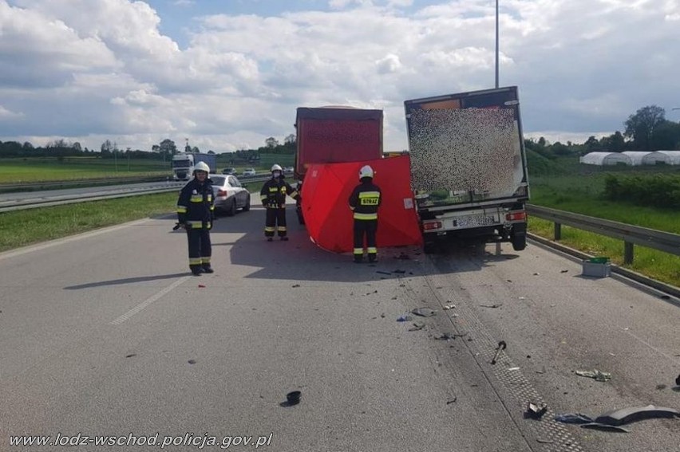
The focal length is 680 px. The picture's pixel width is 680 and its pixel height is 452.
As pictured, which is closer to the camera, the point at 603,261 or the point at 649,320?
the point at 649,320

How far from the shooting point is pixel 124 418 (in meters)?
4.64

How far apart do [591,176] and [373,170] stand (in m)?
33.2

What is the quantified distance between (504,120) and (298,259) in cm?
465

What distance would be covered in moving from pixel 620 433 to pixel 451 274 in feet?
21.4

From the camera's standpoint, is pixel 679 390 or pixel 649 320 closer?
pixel 679 390

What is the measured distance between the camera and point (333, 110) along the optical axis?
19719 mm

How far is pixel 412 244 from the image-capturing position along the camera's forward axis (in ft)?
46.2

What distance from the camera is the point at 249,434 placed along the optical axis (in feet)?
14.4

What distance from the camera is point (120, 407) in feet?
15.9

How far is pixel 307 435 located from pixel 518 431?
137 cm

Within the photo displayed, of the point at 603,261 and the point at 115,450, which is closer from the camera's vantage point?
the point at 115,450

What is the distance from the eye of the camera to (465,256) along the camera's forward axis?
1311cm

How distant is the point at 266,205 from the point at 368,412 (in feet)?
37.8

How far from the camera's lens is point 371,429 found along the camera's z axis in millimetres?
4445

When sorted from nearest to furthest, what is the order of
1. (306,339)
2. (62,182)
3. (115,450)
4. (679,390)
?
(115,450) → (679,390) → (306,339) → (62,182)

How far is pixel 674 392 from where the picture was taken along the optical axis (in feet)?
16.8

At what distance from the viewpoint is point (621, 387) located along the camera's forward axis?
17.2ft

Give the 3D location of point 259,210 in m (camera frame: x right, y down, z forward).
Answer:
(-3.37, -0.67, 28.42)

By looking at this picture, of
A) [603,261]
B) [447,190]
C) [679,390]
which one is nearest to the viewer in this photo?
[679,390]

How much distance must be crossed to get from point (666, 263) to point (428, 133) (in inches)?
183

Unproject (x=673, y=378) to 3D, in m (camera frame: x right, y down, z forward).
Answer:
(2.67, 1.22, 5.43)

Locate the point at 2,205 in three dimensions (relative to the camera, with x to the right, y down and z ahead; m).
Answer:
(-11.00, -0.68, 22.08)
